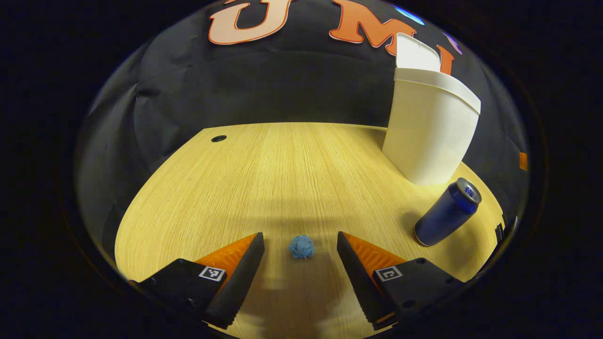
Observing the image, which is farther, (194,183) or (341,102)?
(341,102)

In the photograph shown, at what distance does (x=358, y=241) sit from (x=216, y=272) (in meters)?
0.122

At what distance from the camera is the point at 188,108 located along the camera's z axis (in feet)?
1.350

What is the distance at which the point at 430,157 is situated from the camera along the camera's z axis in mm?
214

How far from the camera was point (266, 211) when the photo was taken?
8.41 inches

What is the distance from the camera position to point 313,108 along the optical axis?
1.641 feet

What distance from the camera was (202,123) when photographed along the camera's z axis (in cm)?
47.7

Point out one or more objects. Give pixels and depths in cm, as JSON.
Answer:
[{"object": "bench", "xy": [264, 179], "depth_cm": 27.4}]

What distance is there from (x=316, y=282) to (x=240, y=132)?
501mm

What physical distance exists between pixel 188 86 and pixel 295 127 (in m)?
0.462

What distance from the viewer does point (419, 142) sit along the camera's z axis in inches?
8.99

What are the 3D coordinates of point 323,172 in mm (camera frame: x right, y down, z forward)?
(46, 4, 295)

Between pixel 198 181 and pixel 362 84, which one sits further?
pixel 362 84

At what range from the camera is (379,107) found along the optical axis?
47.7 centimetres

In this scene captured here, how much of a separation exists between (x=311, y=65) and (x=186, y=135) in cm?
55.8

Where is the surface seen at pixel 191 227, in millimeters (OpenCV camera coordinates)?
(-170, 99, 173)

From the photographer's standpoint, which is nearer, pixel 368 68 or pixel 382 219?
pixel 382 219

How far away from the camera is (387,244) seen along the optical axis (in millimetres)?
160
